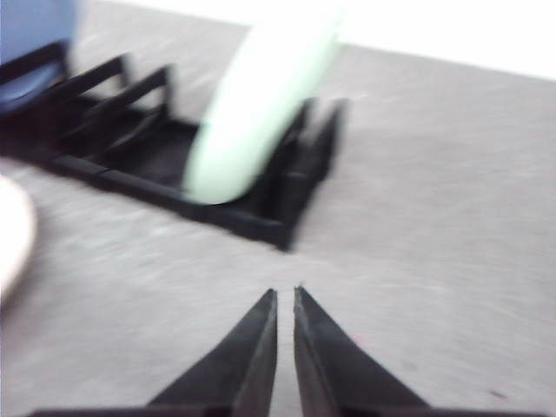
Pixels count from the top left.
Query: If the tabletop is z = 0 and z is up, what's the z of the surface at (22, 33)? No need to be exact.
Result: ~10 centimeters
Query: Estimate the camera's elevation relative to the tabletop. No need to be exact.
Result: ~23 centimeters
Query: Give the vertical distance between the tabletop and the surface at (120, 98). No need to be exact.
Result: ~7 centimeters
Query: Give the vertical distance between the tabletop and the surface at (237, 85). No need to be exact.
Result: ~14 centimeters
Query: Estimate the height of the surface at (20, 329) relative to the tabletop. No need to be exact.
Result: ~0 centimeters
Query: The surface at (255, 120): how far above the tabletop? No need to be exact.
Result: ~12 centimeters
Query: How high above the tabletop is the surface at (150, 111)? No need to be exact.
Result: ~3 centimeters
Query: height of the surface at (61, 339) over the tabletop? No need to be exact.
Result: ~0 centimeters
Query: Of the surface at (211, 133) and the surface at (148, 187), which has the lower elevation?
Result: the surface at (148, 187)
